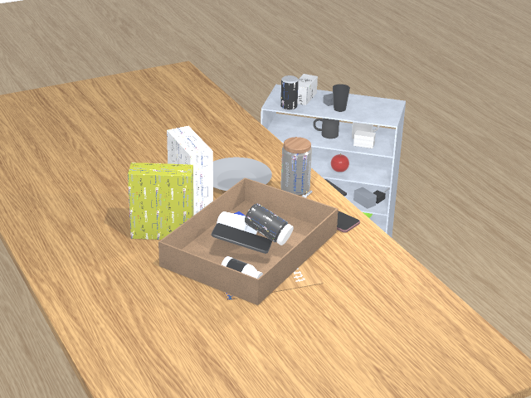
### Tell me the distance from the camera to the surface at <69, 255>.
266 cm

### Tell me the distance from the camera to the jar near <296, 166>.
290 cm

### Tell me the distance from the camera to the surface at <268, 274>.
249 cm

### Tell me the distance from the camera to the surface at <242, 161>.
308 cm

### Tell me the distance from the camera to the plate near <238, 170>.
306 cm

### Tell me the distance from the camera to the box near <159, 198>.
267 cm

